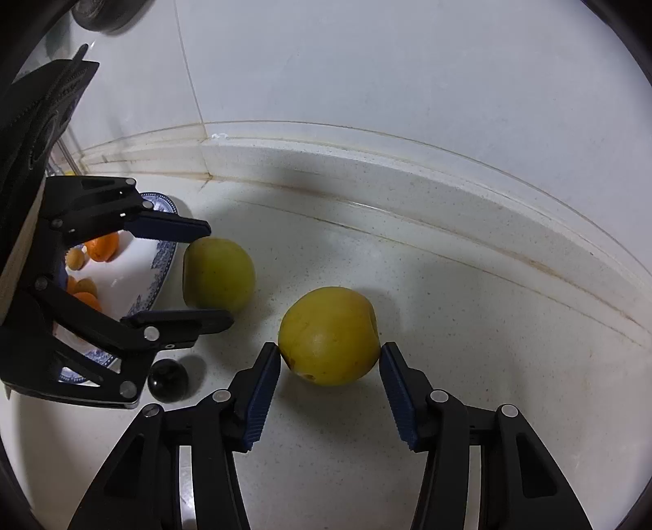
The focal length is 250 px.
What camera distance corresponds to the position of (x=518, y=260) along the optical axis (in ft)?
0.557

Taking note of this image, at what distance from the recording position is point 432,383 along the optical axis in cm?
12.7

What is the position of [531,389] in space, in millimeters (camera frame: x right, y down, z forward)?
(137, 73, 117)

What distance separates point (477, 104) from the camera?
0.108 meters

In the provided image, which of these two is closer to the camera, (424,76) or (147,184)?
(424,76)

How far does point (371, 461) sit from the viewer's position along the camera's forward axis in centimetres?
10.6

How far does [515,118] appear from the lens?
0.101 meters

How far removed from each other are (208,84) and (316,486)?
306 millimetres

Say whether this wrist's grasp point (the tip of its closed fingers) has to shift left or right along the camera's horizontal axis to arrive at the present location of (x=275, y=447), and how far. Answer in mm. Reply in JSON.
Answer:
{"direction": "left", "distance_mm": 30}

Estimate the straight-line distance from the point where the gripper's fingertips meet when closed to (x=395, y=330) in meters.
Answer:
0.042

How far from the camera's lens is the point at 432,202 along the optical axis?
0.566 ft

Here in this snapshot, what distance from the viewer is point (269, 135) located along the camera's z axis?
189 millimetres

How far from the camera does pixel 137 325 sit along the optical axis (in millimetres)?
85

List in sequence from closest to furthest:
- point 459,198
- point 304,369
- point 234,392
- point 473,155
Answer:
point 234,392
point 304,369
point 473,155
point 459,198

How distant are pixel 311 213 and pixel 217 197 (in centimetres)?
10.0

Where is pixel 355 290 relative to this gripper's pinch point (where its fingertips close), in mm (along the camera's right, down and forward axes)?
(16, -30, 33)

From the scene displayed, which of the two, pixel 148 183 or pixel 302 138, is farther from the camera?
pixel 148 183

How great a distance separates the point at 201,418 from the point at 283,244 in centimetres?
14.0

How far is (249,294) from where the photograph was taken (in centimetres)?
14.0

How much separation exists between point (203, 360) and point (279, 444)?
68 millimetres

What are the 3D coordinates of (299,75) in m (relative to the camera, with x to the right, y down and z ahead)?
(-0.022, -0.147, 0.135)

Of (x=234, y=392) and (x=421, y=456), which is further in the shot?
(x=421, y=456)

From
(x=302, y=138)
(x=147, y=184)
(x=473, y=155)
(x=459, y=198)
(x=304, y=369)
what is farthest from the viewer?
(x=147, y=184)

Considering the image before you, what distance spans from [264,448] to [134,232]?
5.58 inches

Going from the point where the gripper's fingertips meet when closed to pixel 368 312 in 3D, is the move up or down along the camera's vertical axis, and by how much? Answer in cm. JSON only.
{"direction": "up", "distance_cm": 2.2}

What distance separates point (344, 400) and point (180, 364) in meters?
0.098

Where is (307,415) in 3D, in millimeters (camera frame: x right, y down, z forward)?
(-12, 72, 121)
